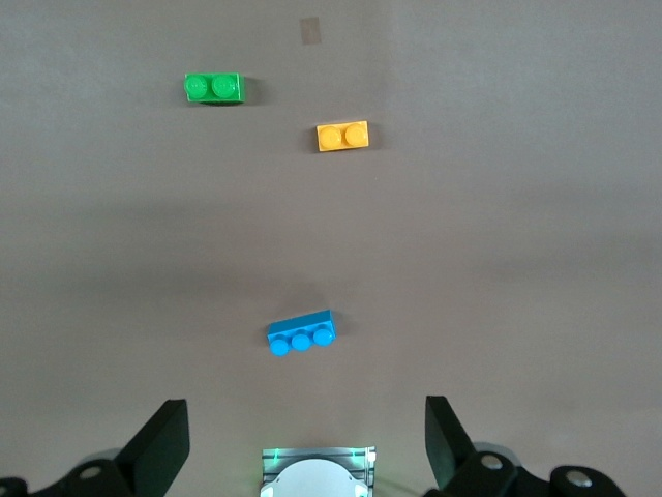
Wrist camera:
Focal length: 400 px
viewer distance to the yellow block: 50.0cm
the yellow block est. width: 3.2cm
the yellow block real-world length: 6.5cm
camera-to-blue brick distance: 57.0cm
